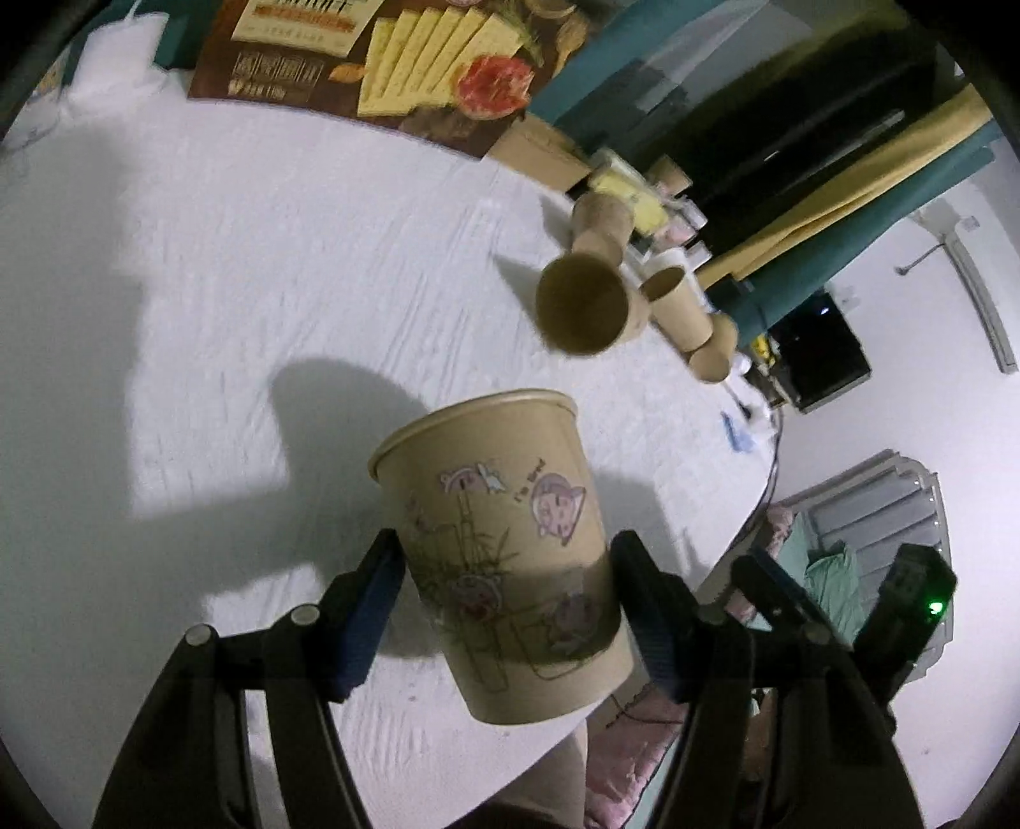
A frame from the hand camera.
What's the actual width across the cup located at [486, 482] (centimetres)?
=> 5.3 centimetres.
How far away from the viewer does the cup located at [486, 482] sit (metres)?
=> 0.092 metres.
